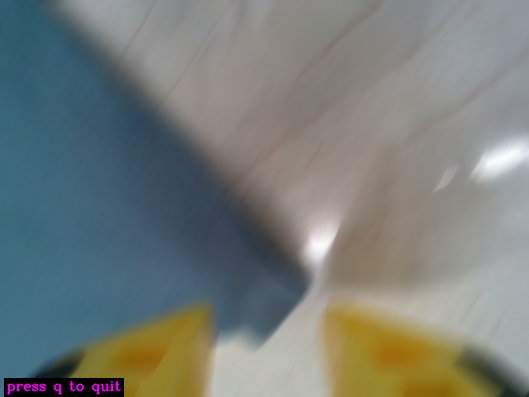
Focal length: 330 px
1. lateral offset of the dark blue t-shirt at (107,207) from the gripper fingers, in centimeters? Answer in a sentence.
My estimate is 4.8cm left.
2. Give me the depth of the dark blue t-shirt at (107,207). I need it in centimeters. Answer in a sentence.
That's 9.8cm.
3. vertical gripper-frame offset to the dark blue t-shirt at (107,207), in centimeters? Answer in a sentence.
You need 2.7cm up.
